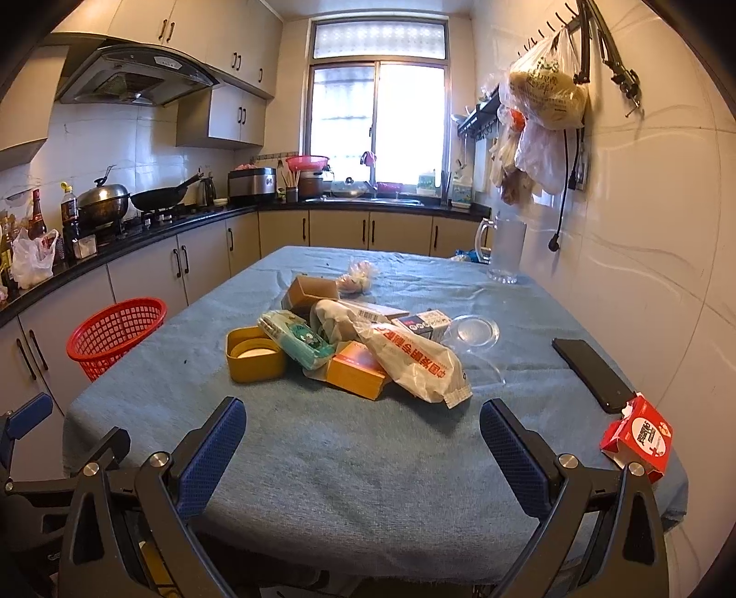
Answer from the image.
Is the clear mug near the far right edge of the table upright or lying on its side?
The clear mug is standing upright.
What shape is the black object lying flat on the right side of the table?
It is a flat, elongated rectangle.
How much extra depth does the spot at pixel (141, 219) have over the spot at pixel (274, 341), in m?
The depth of the spot at pixel (141, 219) exceeds that of the spot at pixel (274, 341) by 0.820 meters.
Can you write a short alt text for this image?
A robot gripper's view of a kitchen table with a blue cloth and a pile of small boxes and packaging in the middle.
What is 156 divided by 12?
156 divided by 12 is 13.
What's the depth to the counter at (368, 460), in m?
The counter at (368, 460) has a depth from the camera of 0.190 meters.
